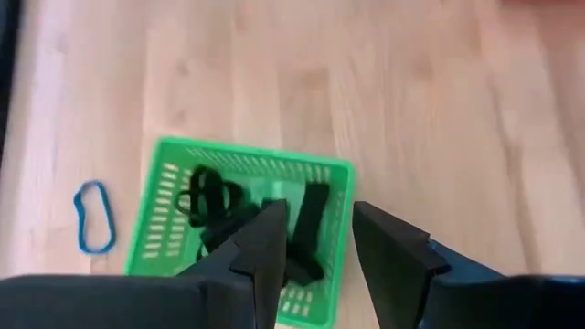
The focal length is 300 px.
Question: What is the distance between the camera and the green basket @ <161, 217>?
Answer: 23.1 centimeters

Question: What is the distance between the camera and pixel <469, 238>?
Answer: 23.2 centimeters

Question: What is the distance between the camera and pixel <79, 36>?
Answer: 32.2 centimeters

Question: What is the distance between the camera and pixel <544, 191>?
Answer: 23.1 centimeters

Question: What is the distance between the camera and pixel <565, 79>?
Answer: 24.4 centimeters

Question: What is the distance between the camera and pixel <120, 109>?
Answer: 29.8 centimeters

